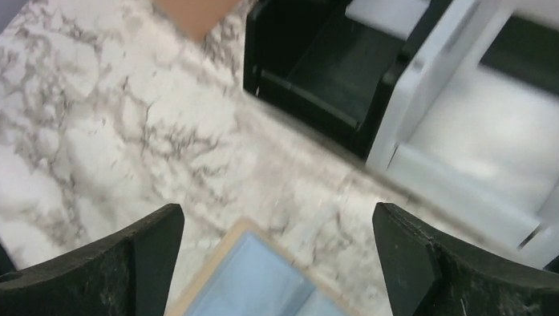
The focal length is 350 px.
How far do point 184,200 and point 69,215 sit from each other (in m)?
0.135

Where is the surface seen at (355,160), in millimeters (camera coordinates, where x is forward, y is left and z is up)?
(275, -61, -2)

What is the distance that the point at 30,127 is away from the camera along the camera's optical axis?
417 millimetres

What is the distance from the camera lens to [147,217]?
12.5cm

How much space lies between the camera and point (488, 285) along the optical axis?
6.2 centimetres

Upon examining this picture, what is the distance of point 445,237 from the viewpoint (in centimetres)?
10.1

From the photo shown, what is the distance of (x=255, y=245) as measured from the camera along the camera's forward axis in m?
0.282

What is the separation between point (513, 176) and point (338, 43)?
0.574ft

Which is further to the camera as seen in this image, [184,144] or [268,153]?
[184,144]

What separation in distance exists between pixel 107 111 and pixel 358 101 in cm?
26.9

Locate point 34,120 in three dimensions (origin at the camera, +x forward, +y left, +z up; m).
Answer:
(0.419, 0.288, 0.044)

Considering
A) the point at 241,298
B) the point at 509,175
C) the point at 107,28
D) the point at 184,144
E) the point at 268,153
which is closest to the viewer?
the point at 509,175

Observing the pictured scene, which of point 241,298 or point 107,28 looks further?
point 107,28

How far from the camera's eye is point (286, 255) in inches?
10.68

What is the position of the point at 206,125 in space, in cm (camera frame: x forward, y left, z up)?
(33.4, 6.9, 3.1)

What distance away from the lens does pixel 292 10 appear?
0.272 m

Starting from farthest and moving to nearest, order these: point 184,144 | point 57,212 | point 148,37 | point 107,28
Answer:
point 107,28 → point 148,37 → point 57,212 → point 184,144

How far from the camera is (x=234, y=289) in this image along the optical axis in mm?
277

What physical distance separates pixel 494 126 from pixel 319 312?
186 mm

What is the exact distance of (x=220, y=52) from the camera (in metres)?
0.354

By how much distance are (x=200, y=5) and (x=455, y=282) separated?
1.109 ft

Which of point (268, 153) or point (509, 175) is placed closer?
point (509, 175)

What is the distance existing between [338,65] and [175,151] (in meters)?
0.171
